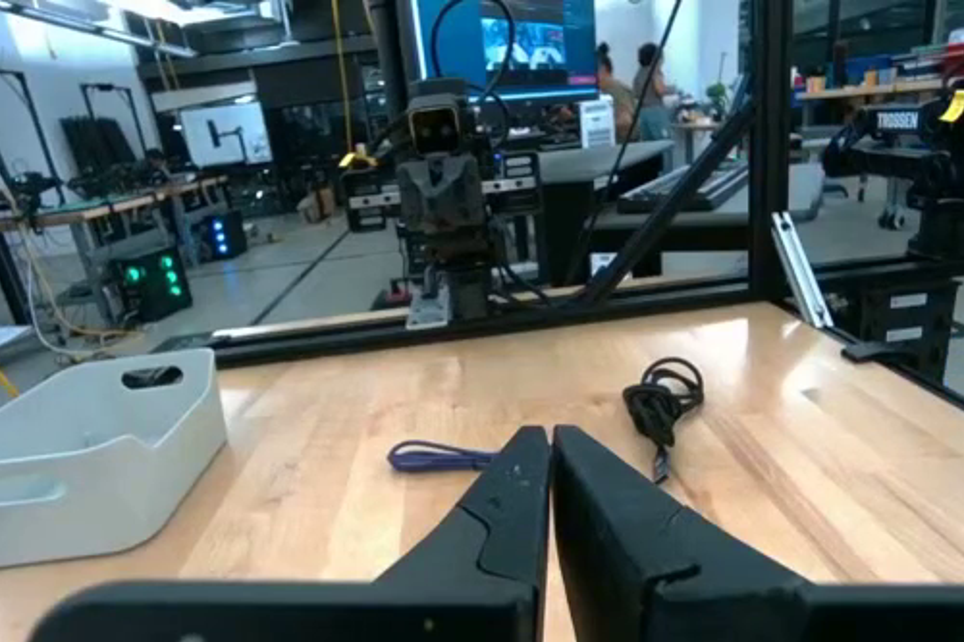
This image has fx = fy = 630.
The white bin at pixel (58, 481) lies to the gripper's left.
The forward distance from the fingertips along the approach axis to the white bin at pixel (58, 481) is 24.4 centimeters.
